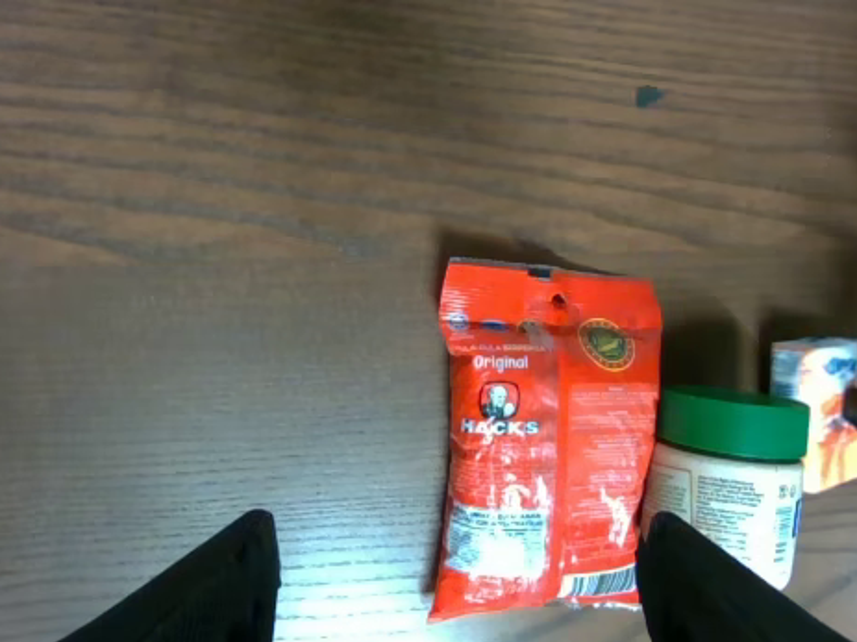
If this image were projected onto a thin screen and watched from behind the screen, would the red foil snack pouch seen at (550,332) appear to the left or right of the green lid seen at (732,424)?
right
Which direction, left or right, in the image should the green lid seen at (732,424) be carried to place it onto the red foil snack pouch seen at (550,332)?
left
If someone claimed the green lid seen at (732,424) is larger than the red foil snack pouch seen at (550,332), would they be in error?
yes
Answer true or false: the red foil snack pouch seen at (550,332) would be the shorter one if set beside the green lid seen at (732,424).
false
